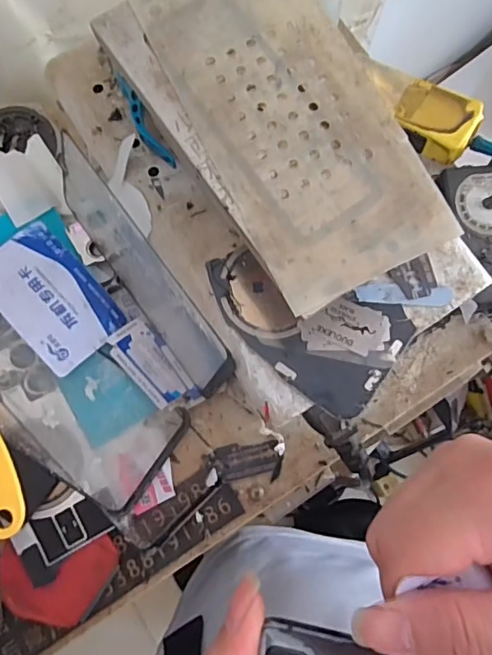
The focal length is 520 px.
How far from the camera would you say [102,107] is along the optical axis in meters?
0.278

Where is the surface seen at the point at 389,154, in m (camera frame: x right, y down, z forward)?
(0.061, -0.074, 0.215)

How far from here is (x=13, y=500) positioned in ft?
0.968

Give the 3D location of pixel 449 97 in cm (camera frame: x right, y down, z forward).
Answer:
(13.0, -14.7, 31.9)

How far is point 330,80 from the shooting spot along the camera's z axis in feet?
0.725

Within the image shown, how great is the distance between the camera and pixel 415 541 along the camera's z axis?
0.568 ft

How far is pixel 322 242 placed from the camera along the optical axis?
8.27 inches

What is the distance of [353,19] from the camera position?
22.82 inches

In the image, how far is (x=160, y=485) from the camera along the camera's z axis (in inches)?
12.49

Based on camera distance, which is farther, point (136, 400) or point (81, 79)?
point (136, 400)

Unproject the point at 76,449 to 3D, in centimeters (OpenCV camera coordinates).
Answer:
(-10.0, 7.2, 31.2)

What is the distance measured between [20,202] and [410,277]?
9.66 inches

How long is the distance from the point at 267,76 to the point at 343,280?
0.319ft

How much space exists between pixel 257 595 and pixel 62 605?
0.567 ft

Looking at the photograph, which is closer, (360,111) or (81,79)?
(360,111)

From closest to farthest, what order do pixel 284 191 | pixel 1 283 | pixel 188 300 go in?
pixel 284 191
pixel 188 300
pixel 1 283

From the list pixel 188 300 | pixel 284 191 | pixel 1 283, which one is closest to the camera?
pixel 284 191

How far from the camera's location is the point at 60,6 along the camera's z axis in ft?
1.197

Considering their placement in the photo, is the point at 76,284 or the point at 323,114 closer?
the point at 323,114

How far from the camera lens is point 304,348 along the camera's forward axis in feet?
0.833

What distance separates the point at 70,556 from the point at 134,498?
0.159 ft

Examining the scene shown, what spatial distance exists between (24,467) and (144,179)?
17.6cm

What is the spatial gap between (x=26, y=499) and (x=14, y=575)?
4.7cm
